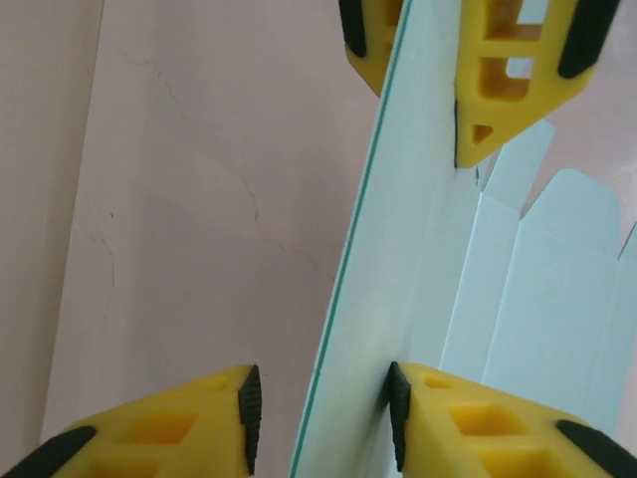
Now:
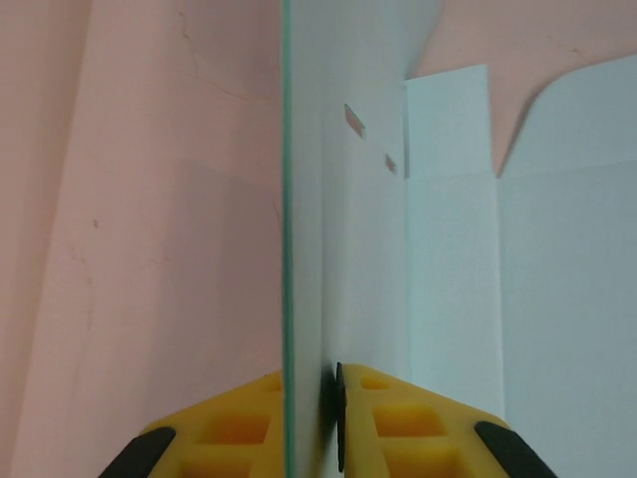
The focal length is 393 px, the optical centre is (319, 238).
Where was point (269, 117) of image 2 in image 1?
[234, 135]
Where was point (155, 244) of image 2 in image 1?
[164, 217]
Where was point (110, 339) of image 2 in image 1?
[134, 284]
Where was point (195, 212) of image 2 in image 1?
[192, 193]
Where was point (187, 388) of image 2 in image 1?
[198, 293]
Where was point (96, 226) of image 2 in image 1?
[112, 217]
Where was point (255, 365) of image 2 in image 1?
[242, 265]
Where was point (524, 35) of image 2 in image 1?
[353, 89]
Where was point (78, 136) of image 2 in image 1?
[90, 164]
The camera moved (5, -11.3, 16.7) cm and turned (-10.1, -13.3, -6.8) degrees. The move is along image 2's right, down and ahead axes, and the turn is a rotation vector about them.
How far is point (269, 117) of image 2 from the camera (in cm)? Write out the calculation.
Same point in image 1: (234, 135)
Lens distortion: small
With the camera's turn undone = (234, 135) rotated by (10.1, 13.3, 6.8) degrees = (342, 55)
Disparity in x = 342 - 269 = 73 px
Pixels from centre = 342 - 319 = 23 px
Depth = (focal length × move right - pixels from centre × move ahead) / disparity = (393 × 5 - 23 × 16.7) / 73 = (1965 - 384.1) / 73 = 1580.9 / 73 = 21.7 cm
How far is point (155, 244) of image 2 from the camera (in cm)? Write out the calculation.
Same point in image 1: (164, 217)
Lens distortion: small
With the camera's turn undone = (164, 217) rotated by (10.1, 13.3, 6.8) degrees = (267, 137)
Disparity in x = 267 - 155 = 112 px
Pixels from centre = 267 - 319 = -52 px
Depth = (focal length × move right - pixels from centre × move ahead) / disparity = (393 × 5 - (-52) × 16.7) / 112 = (1965 - (-868.4)) / 112 = 2833.4 / 112 = 25.3 cm
